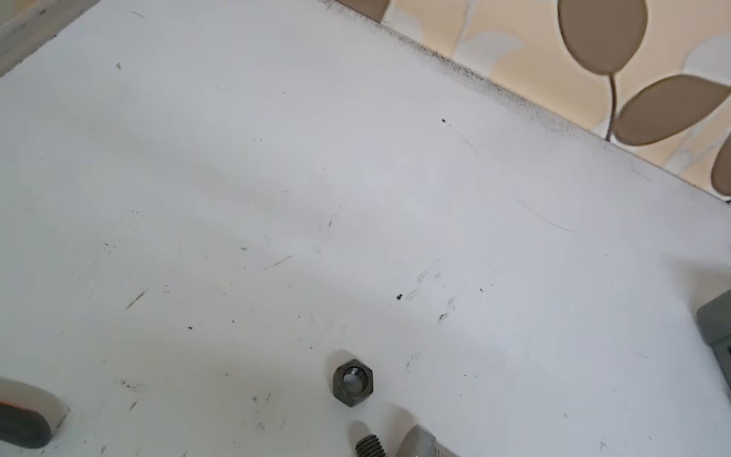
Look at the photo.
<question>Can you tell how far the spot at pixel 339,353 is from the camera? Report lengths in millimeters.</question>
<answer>257 mm</answer>
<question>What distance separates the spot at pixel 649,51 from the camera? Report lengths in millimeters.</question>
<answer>444 mm</answer>
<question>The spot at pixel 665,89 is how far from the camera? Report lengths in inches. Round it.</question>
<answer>18 in</answer>
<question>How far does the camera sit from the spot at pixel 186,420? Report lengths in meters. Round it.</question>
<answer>0.21 m</answer>
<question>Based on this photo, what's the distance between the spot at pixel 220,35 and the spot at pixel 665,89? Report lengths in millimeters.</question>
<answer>427 mm</answer>
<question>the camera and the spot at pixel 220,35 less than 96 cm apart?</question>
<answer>yep</answer>
